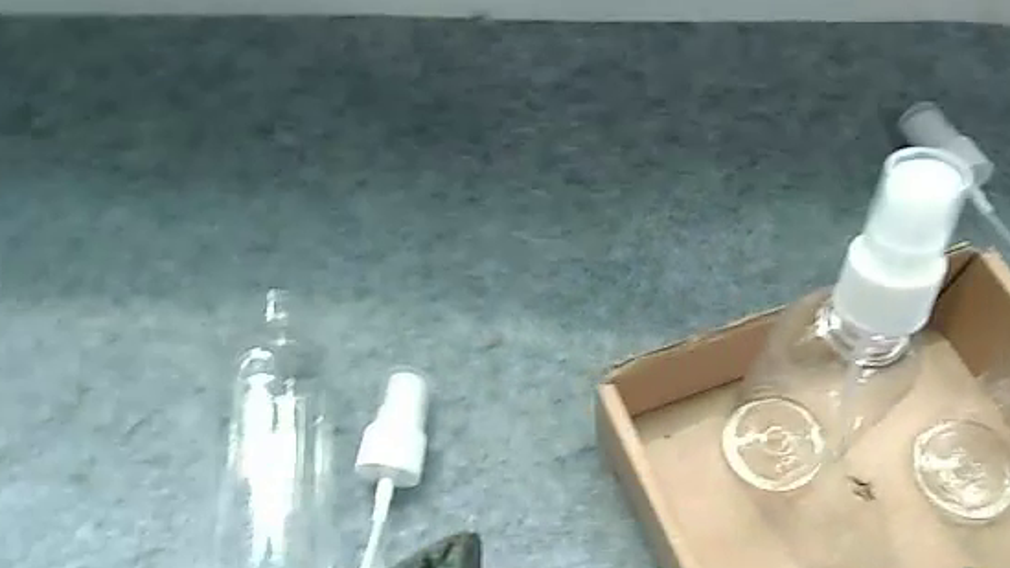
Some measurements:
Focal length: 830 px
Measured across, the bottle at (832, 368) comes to 3.5 cm.
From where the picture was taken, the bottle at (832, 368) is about 23.2 cm away.
